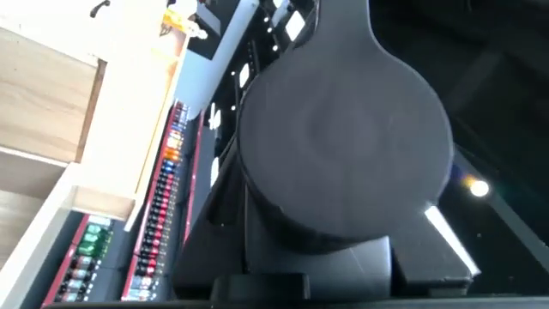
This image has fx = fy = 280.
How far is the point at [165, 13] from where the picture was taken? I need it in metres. Approx. 1.166 m.
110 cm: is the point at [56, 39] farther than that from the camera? No.
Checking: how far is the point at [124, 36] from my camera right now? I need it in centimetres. Approx. 61.0 cm.
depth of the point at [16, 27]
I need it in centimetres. Approx. 50.6 cm.
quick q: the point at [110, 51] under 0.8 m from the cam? Yes.
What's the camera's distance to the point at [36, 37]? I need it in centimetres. Approx. 51.9 cm.
